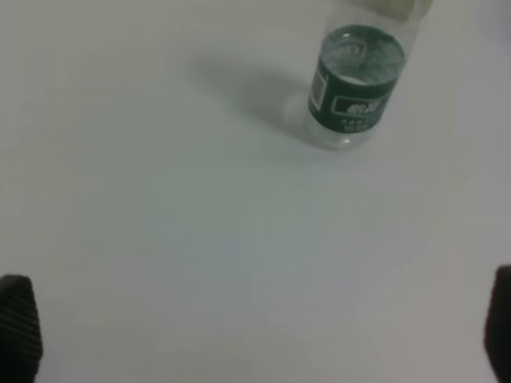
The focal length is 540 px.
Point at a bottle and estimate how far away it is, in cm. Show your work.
Position in the image: (376, 17)
Edge pixels: (323, 41), (402, 67)
Apparent size = sqrt((402 - 323)^2 + (67 - 41)^2) = 83 px
Actual size ≈ 5.1 cm
Distance from the camera = focal length * actual size / apparent size = 540 * 5.1 / 83 = 33.2 cm
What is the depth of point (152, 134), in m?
0.400
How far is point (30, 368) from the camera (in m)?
0.121
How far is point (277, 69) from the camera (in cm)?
45.1
